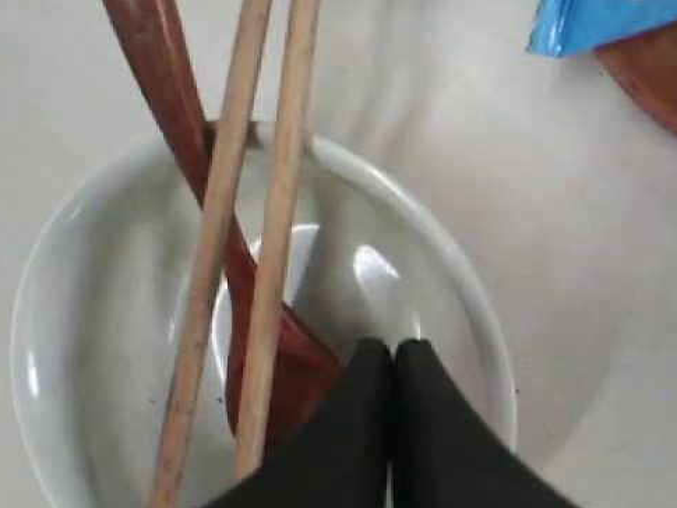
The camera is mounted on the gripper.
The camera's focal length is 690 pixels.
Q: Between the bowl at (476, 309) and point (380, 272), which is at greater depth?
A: Farther: point (380, 272)
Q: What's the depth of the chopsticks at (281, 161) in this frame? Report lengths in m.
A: Depth: 0.147 m.
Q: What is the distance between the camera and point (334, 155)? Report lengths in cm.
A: 14.8 cm, roughly.
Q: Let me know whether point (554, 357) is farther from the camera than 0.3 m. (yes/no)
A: No
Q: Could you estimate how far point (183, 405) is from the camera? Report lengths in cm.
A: I'd say 16.1 cm.
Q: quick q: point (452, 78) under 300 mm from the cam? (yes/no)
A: Yes
